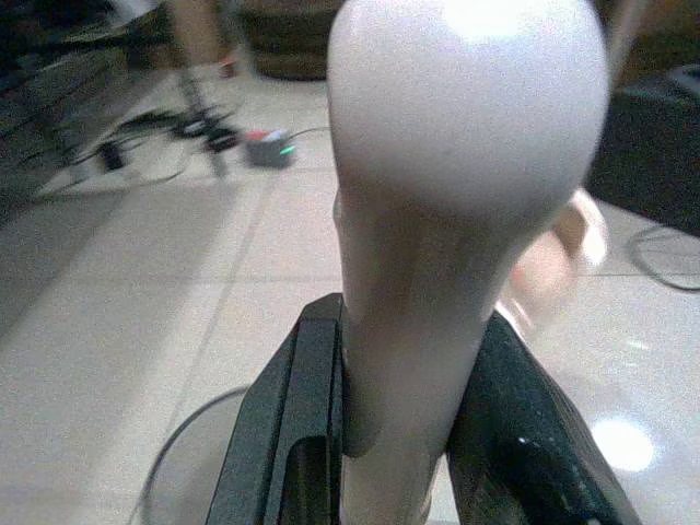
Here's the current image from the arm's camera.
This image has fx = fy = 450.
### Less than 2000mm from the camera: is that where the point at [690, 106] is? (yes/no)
yes

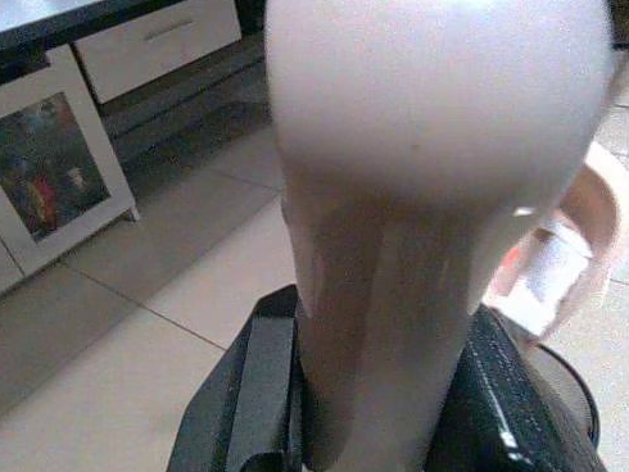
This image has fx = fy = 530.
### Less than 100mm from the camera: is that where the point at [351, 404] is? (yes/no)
yes

